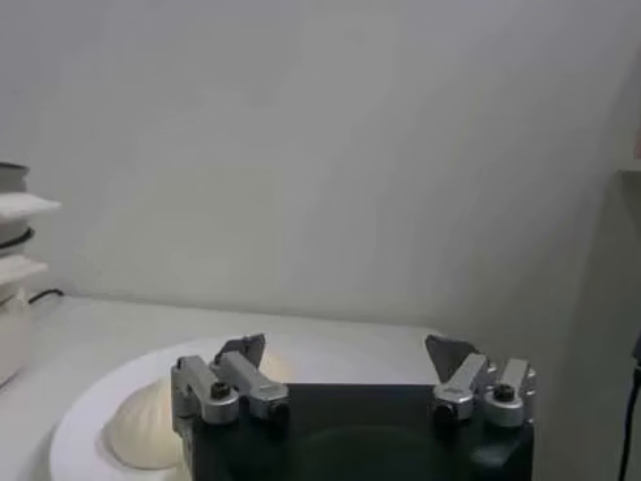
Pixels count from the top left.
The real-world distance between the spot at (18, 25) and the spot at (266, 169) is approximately four hundred thirty-four millimetres.
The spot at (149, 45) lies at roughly six hundred forty-one millimetres from the camera.
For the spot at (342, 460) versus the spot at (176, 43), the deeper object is the spot at (176, 43).
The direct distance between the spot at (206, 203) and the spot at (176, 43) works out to two hundred thirty-nine millimetres.
